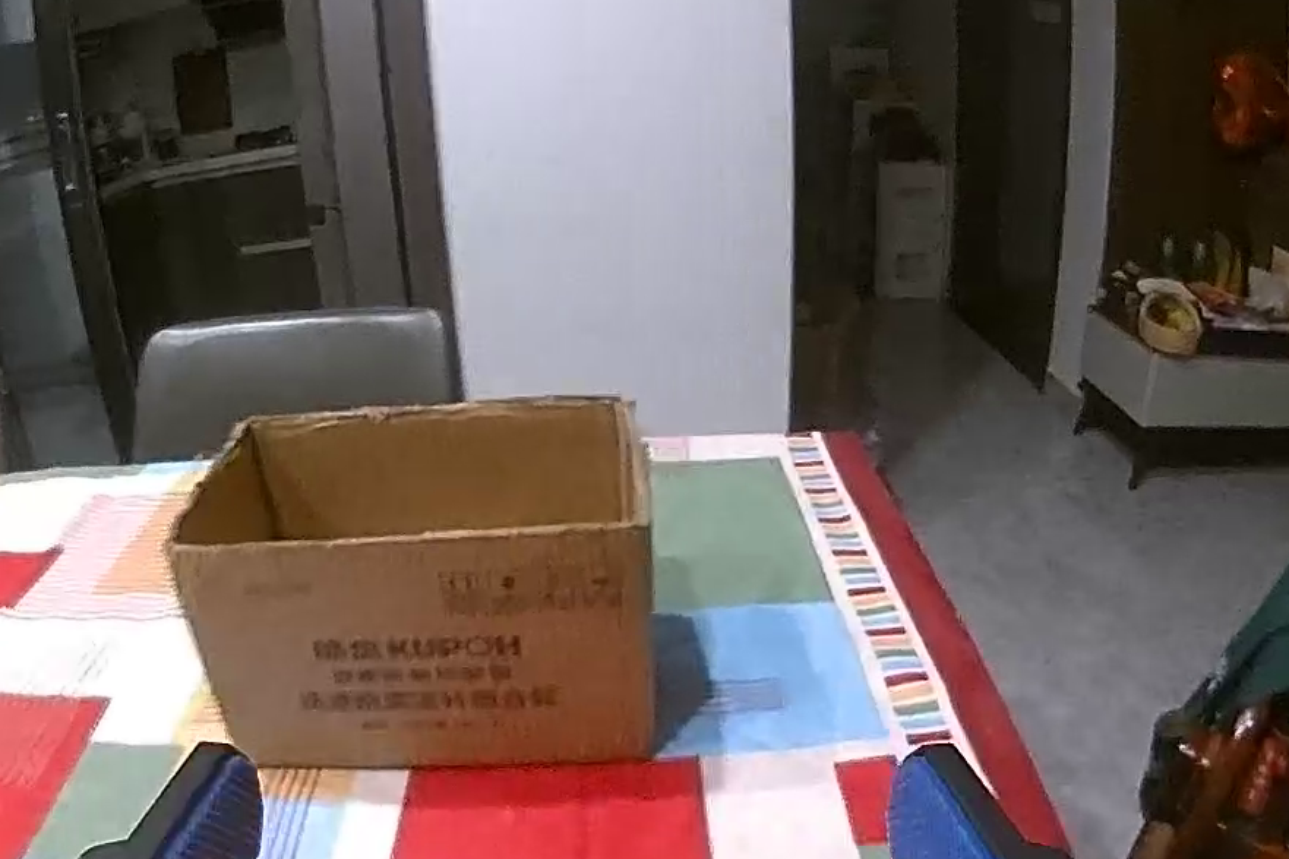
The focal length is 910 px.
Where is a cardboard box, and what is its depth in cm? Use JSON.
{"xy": [411, 581], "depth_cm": 40.8}
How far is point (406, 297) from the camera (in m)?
1.628
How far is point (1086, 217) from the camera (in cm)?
229.2
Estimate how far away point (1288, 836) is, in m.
0.462
